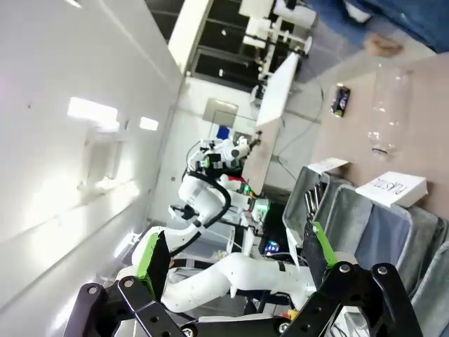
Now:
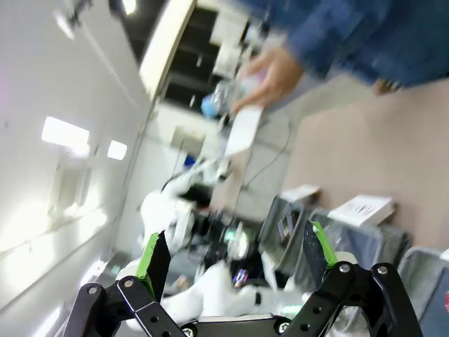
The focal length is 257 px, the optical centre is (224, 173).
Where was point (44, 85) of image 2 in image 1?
[67, 62]
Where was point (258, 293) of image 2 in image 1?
[281, 271]
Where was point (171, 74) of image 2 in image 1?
[201, 46]
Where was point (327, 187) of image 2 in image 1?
[358, 159]
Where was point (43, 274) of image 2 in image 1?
[73, 248]
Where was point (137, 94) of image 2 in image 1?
[167, 68]
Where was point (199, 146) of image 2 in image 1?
[232, 117]
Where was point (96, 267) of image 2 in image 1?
[130, 237]
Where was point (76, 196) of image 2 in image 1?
[108, 170]
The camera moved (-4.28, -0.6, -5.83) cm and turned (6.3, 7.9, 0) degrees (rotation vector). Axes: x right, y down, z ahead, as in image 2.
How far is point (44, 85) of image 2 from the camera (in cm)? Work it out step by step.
Same point in image 1: (67, 62)
Lens distortion: too large to triangulate
Estimated depth ≈ 171.8 cm
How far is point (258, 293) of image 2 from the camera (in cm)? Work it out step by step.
Same point in image 1: (281, 271)
Lens distortion: too large to triangulate
Estimated depth ≈ 89.7 cm
